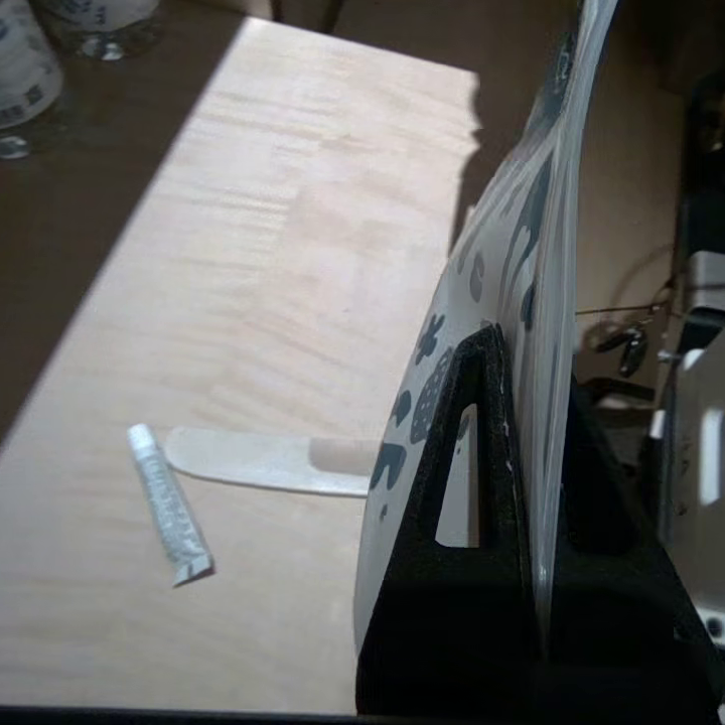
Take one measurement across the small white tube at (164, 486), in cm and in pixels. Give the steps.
Actual span ≈ 7.2 cm
Edges: (144, 424), (195, 579)
Span in pixels = √((195 − 144)² + (579 − 424)²) = 163 px
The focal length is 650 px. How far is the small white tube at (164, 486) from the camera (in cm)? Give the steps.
Distance from the camera = focal length × actual span ÷ span in pixels = 650 × 7.2 ÷ 163 = 28.7 cm
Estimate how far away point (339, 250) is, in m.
0.35
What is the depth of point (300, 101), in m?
0.39
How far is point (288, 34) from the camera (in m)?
0.42
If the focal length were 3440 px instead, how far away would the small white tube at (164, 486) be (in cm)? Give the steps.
Distance from the camera = focal length × actual span ÷ span in pixels = 3440 × 7.2 ÷ 163 = 152.0 cm
